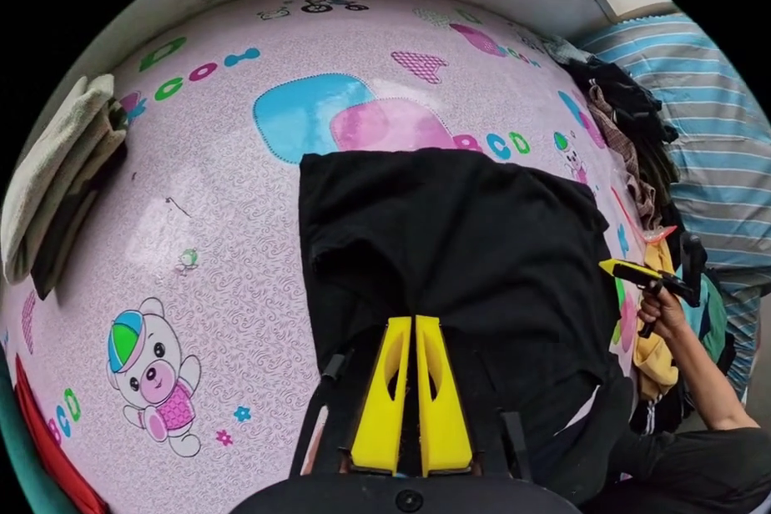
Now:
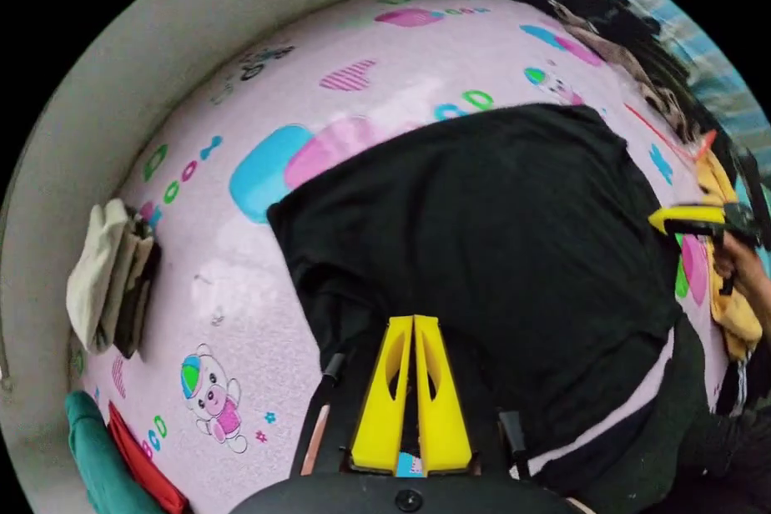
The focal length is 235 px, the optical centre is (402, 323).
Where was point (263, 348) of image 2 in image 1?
[250, 322]
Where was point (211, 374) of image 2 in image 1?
[158, 343]
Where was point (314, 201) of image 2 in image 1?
[366, 169]
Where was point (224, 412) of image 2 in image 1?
[169, 400]
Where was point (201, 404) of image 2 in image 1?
[134, 384]
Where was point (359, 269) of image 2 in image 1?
[399, 261]
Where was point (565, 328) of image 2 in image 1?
[538, 356]
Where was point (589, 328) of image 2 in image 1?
[552, 359]
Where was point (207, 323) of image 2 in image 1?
[167, 269]
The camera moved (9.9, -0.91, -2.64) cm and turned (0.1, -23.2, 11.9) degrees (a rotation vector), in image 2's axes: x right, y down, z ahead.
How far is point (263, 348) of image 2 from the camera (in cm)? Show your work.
In image 1: (250, 322)
Lens distortion: too large to triangulate
Estimated depth ≈ 21.3 cm
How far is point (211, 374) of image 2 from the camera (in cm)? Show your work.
In image 1: (158, 343)
Lens distortion: too large to triangulate
Estimated depth ≈ 21.7 cm
